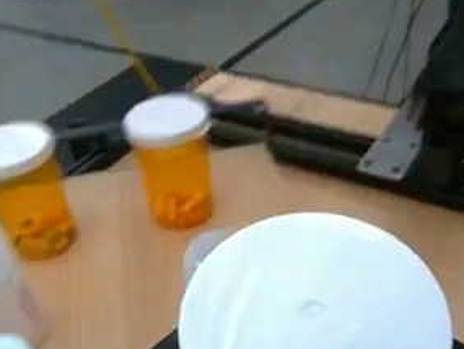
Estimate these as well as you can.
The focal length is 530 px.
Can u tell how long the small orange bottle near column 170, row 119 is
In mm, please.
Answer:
Around 75 millimeters long.
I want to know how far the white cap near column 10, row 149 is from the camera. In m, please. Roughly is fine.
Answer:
About 0.27 meters.
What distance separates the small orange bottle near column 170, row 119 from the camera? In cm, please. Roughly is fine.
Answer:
Around 28 centimeters.
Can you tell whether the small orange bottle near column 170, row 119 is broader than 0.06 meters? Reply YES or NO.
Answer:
NO
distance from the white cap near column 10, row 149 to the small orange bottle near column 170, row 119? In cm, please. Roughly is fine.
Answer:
I'd say 8 centimeters.
